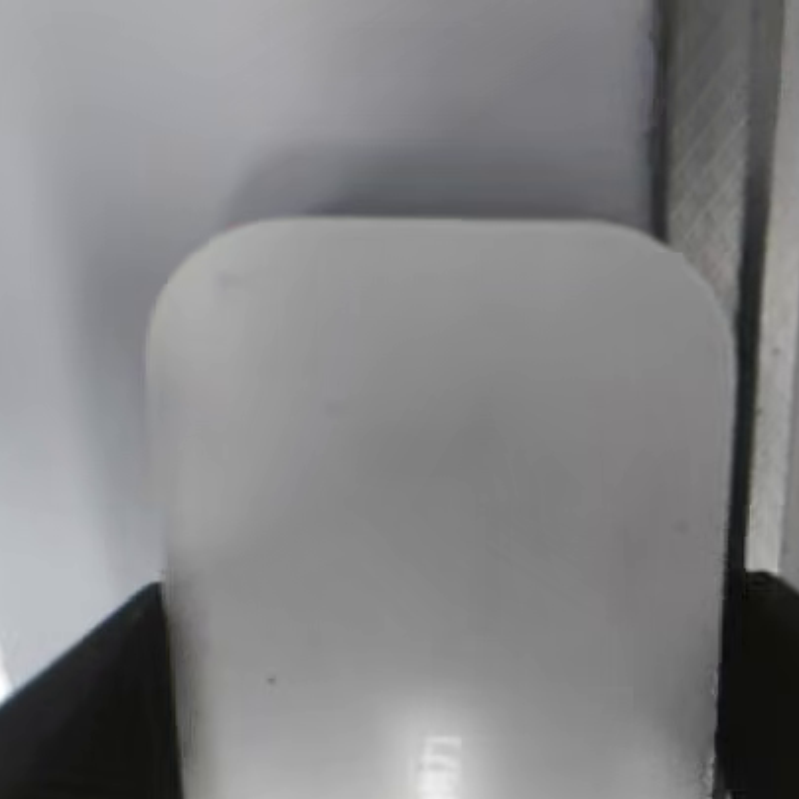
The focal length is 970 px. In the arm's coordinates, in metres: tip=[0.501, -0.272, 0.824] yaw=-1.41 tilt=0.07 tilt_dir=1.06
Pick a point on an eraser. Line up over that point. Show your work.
Eraser: at (442, 494)
Spot straight below the gripper: (456, 640)
Offset right in the picture: about -0.001 m
Offset up in the picture: about 0.025 m
Picture right, in the arm's axes = (cos(yaw), sin(yaw)) = (cos(-1.41), sin(-1.41)) = (0.160, -0.987)
Picture up, in the arm's axes = (-sin(yaw), cos(yaw)) = (0.987, 0.160)
Move = offset right * picture right + offset up * picture up = -0.001 * (0.160, -0.987) + 0.025 * (0.987, 0.160) = (0.025, 0.005) m
New position = tip + move = (0.501, -0.272) + (0.025, 0.005) = (0.526, -0.267) m
Length of the move = sqrt(0.025^2 + 0.005^2) = 0.025 m
Lined up before the move (within 0.02 m)? 0.025 >= 0.02, so no
